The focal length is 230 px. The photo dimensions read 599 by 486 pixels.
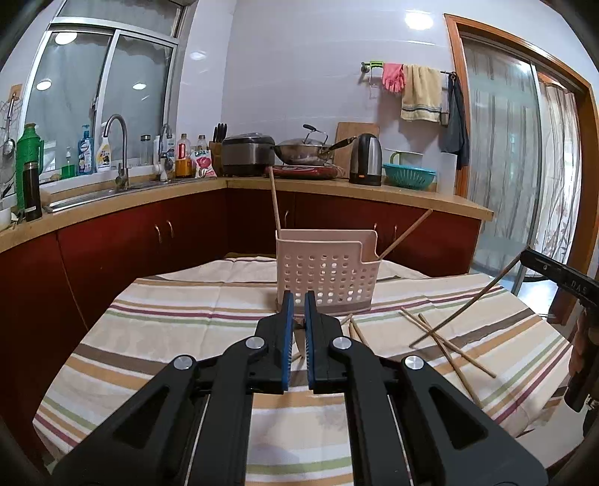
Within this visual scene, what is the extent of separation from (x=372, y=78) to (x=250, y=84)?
88.5 cm

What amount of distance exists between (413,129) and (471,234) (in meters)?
0.757

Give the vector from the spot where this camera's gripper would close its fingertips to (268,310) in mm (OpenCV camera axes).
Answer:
(-58, 93, 284)

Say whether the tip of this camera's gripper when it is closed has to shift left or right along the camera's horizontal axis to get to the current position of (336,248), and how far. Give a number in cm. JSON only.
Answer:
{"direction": "right", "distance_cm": 5.8}

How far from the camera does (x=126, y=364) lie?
0.768ft

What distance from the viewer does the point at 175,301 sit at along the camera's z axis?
1.342ft

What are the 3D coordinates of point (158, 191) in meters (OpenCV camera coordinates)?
(-0.486, -0.175, 0.674)

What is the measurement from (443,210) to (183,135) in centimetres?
135.9

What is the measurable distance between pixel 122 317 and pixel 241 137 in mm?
1011

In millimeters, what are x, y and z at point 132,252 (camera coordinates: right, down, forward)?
(-550, 34, 613)

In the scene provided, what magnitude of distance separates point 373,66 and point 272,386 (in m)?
1.499

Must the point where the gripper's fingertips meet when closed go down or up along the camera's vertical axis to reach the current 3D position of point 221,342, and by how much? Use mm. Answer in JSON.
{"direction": "down", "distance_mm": 123}

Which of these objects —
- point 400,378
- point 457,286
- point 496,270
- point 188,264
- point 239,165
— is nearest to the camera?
point 400,378

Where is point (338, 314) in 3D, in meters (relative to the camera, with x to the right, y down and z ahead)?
(0.070, 0.133, 0.404)

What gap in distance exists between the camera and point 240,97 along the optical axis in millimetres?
1458

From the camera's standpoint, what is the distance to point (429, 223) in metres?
0.731

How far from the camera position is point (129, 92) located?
920 mm

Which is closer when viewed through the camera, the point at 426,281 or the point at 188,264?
the point at 426,281

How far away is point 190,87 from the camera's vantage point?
1.214m

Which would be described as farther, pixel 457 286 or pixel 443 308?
pixel 457 286

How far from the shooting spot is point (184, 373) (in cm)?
5.6

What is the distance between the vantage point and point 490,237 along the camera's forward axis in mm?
1269

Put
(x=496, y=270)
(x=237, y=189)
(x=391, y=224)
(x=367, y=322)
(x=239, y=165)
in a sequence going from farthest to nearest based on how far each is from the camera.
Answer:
(x=496, y=270)
(x=239, y=165)
(x=237, y=189)
(x=391, y=224)
(x=367, y=322)

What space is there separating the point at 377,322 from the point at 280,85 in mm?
1566

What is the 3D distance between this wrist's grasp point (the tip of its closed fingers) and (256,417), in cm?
19.1

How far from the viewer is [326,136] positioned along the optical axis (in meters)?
0.994

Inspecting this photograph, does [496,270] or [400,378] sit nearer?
[400,378]
